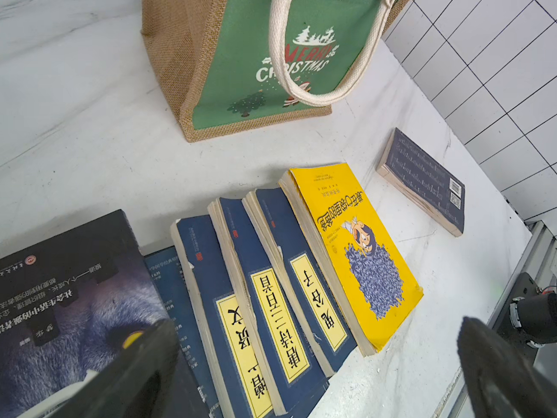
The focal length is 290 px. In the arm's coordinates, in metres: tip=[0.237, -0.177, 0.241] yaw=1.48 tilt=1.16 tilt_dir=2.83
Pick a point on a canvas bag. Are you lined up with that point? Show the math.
Canvas bag: pixel (242, 44)
Spot straight below the gripper: (206, 370)
Error right in the picture ≈ -0.038 m (measured in the arm's xy plane; from this camera angle, the point appears right of the landing spot)
Error up in the picture ≈ 0.237 m
Picture right, in the arm's axes = (cos(yaw), sin(yaw)) = (cos(1.48), sin(1.48)) = (0.091, 0.996)
Picture up, in the arm's axes = (-sin(yaw), cos(yaw)) = (-0.996, 0.091)
Move = error right * picture right + error up * picture up = -0.038 * (0.091, 0.996) + 0.237 * (-0.996, 0.091) = (-0.240, -0.016) m
Target = tip + move = (0.237, -0.177) + (-0.240, -0.016) = (-0.003, -0.193) m
Distance to move = sqrt((-0.240)^2 + (-0.016)^2) = 0.241 m
Lined up (within 0.02 m)? 0.241 >= 0.02, so no
